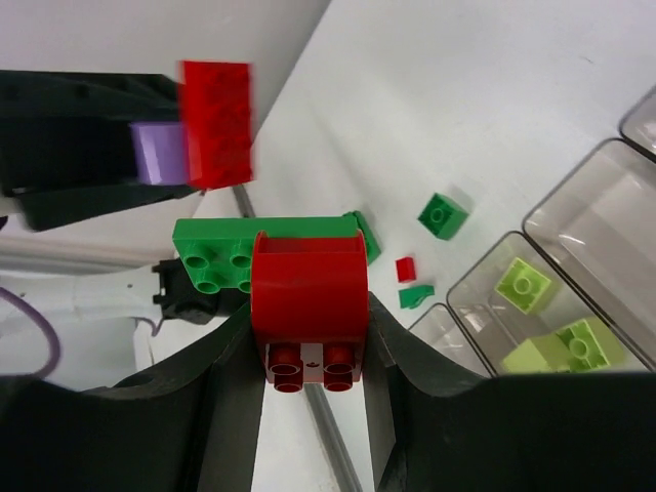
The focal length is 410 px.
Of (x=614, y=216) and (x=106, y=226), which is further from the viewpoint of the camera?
(x=106, y=226)

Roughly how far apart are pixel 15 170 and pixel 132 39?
19.52 inches

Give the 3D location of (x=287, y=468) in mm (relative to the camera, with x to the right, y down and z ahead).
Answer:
(-56, 288, 527)

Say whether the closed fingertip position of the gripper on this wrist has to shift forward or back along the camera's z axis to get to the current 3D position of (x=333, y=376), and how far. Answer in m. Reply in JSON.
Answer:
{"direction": "back", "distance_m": 0.018}

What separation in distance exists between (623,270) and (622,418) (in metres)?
0.304

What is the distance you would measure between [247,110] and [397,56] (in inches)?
13.00

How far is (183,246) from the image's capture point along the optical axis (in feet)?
0.450

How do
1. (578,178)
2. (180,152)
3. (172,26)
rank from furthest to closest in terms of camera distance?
(172,26) → (578,178) → (180,152)

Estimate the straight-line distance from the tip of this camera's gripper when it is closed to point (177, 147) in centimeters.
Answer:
12.8

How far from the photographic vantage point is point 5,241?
75.4 centimetres

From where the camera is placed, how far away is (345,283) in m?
0.113

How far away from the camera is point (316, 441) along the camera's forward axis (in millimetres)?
492

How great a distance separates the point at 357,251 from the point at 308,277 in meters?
0.017

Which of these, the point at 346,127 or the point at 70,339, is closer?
the point at 346,127

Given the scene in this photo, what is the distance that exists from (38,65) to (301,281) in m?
0.685

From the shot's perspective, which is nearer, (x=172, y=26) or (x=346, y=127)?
(x=346, y=127)

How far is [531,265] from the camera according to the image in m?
0.307

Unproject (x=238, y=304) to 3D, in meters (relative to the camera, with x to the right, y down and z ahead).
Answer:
(-0.138, 0.084, 0.611)

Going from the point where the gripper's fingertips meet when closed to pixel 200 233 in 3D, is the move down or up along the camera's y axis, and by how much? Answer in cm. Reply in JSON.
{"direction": "up", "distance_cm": 2.5}

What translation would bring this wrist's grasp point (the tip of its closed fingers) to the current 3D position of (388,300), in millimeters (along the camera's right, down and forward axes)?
(68, 37, 287)

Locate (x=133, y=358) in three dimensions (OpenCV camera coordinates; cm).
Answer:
(-56.8, 31.6, 116.4)

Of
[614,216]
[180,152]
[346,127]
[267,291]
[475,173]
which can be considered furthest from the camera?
[346,127]

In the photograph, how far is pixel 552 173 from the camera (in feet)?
1.055

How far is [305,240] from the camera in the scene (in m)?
0.132

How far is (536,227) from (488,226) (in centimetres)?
4.2

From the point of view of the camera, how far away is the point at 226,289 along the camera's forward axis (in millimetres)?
601

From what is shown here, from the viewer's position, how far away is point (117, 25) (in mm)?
586
